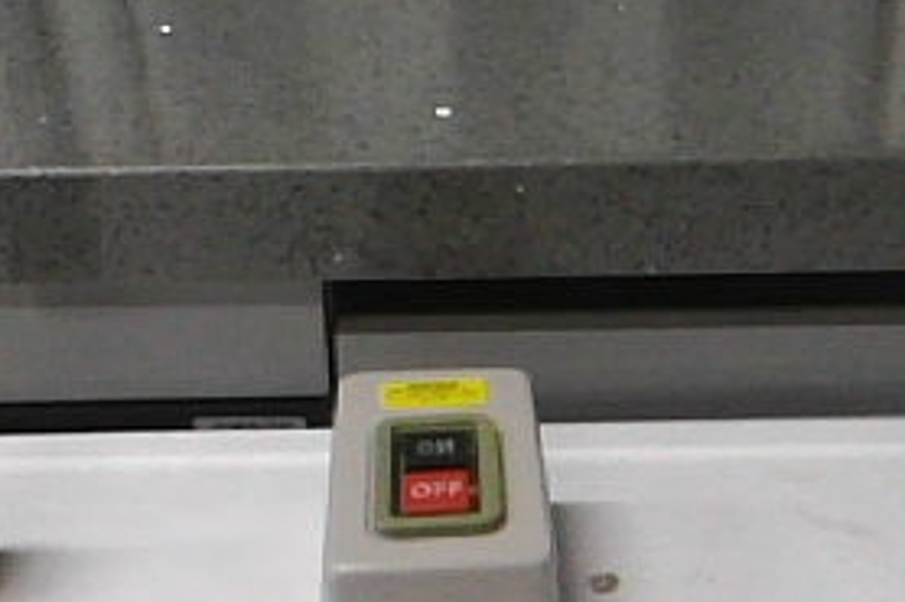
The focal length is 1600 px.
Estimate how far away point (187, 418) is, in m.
0.55
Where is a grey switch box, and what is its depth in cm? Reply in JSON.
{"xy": [434, 535], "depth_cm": 39.2}
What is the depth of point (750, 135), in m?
0.51
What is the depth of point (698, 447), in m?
0.52
